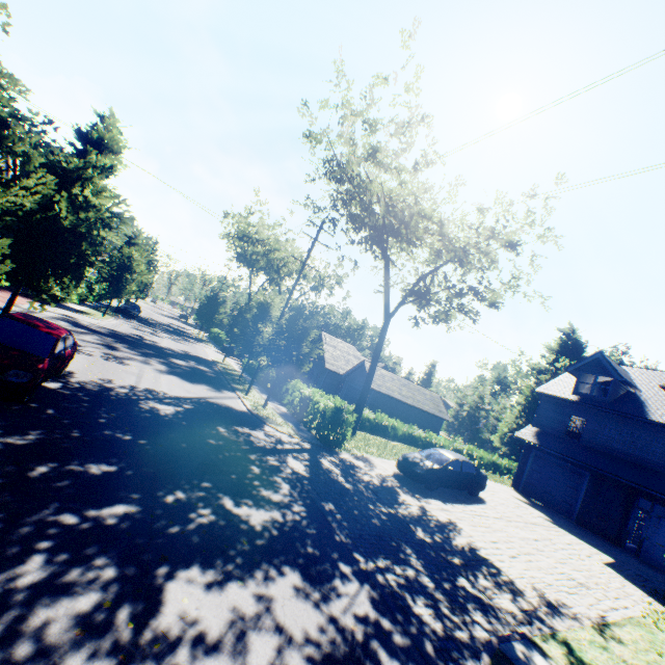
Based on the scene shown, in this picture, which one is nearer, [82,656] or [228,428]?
[82,656]

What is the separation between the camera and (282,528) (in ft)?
24.3

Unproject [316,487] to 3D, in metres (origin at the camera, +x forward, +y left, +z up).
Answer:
(10.55, 0.51, -4.93)

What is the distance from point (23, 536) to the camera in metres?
4.50

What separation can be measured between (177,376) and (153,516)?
13110mm

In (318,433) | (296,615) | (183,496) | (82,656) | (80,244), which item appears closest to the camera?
(82,656)

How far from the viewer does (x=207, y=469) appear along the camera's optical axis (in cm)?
874

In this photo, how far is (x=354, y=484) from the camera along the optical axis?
12523 millimetres

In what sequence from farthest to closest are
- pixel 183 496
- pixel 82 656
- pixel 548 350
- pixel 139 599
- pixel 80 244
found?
pixel 548 350, pixel 80 244, pixel 183 496, pixel 139 599, pixel 82 656

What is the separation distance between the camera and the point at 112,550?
193 inches

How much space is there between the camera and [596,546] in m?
15.2

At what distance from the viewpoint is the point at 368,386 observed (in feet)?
75.1

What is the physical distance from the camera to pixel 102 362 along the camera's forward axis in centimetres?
1466

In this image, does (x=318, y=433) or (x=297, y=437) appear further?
(x=318, y=433)

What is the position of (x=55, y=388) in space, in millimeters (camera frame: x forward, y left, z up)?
(9805, 8165, -1639)

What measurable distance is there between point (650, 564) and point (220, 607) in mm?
22000

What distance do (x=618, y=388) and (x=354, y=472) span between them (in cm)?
1850

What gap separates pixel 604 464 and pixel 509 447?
118 ft

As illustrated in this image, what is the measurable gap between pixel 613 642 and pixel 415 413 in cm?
2602

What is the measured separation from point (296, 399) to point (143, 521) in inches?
689

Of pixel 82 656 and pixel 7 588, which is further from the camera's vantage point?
pixel 7 588

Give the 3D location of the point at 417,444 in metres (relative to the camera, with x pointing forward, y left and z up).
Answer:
(29.91, -7.62, -10.05)

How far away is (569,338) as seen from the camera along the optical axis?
5212cm
